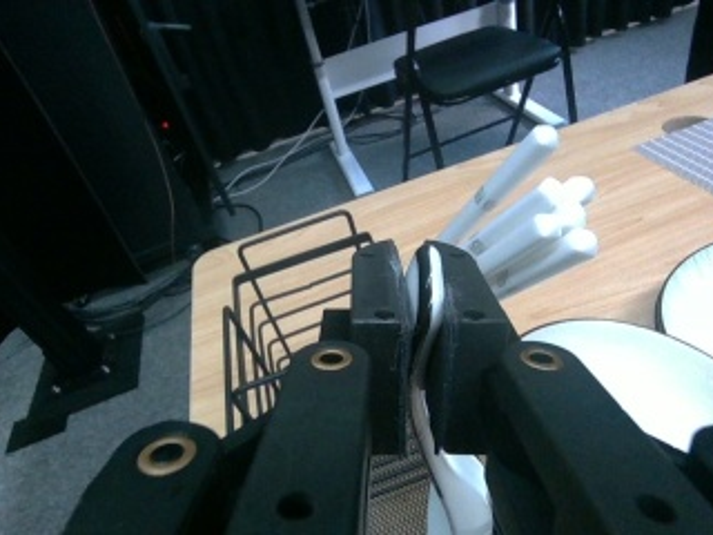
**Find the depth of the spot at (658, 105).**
about 0.55 metres

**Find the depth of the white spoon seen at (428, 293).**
about 0.09 metres

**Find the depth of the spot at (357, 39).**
about 1.96 metres

